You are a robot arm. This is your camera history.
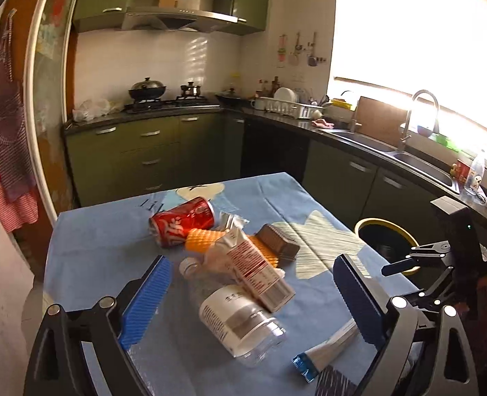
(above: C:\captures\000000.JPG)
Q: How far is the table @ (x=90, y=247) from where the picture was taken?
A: approx. 31.5cm
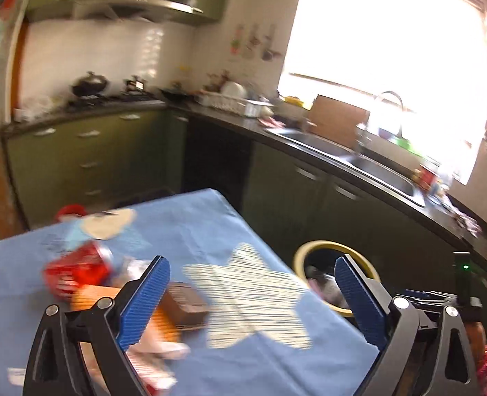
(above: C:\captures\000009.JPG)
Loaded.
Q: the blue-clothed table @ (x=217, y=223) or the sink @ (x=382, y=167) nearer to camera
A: the blue-clothed table
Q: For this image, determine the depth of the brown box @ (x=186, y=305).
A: approx. 22.4cm
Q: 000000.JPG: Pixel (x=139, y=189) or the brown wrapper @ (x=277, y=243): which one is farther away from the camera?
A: pixel (x=139, y=189)
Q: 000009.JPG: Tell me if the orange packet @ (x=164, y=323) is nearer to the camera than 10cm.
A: no
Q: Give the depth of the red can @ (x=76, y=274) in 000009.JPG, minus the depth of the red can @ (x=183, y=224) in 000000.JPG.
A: -13.4cm
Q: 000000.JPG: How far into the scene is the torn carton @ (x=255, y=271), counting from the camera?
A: approx. 24.2cm
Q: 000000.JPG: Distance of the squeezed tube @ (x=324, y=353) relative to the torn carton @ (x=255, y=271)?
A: approx. 13.8cm
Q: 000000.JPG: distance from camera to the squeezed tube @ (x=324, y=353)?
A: approx. 18.8cm
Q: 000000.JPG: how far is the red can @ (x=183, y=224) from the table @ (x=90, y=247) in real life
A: approx. 19.6cm
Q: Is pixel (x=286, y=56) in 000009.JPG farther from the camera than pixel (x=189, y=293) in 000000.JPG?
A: yes
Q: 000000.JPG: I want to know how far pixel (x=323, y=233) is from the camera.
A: approx. 43.0cm
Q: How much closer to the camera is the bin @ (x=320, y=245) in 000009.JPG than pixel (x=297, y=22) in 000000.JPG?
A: 86.0cm
